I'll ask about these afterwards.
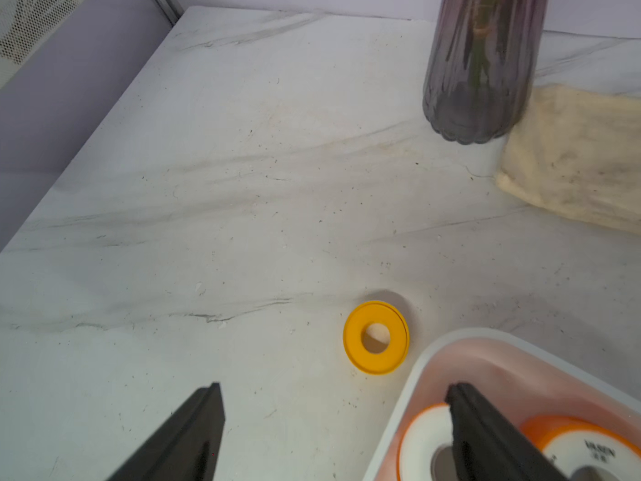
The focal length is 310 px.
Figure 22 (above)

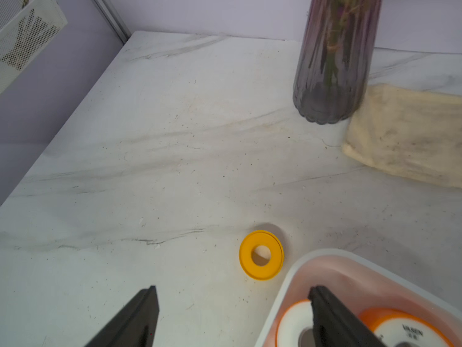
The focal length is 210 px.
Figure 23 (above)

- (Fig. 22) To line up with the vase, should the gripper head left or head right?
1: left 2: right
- 2
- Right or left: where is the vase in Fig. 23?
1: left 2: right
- 2
